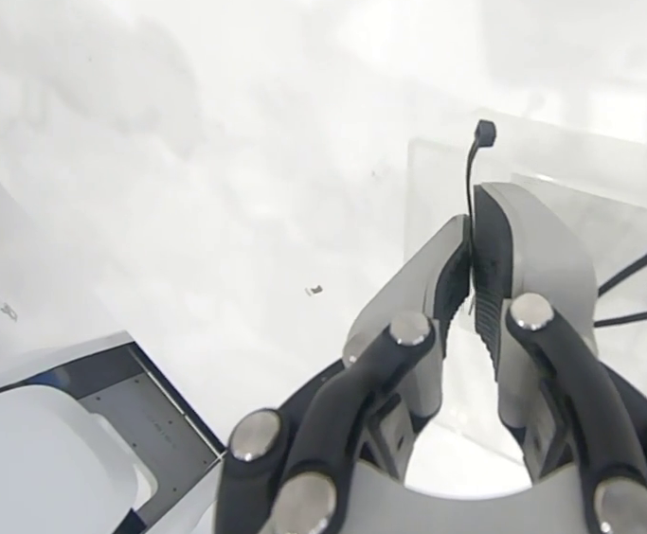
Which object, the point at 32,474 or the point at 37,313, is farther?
the point at 37,313

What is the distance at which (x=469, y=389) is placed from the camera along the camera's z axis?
0.603 ft

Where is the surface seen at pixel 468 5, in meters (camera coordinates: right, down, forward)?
(0.041, -0.078, 0.111)

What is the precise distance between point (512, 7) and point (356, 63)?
6.1 cm

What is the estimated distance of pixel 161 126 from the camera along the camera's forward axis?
24.7 cm

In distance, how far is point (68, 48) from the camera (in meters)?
0.268

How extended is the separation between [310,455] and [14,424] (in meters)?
0.429

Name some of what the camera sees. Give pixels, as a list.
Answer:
- thin black zip tie (486, 133)

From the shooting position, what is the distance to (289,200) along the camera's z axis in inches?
8.16

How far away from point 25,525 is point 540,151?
1.454 feet

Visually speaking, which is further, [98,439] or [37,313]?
[37,313]

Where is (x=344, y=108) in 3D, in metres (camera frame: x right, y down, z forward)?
(0.008, -0.061, 0.161)

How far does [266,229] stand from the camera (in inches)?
9.03

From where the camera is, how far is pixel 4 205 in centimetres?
280.0

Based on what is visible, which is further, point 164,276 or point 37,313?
point 37,313

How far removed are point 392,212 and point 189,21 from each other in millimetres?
121

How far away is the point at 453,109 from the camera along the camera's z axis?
0.130 meters

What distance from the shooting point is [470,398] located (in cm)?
18.6
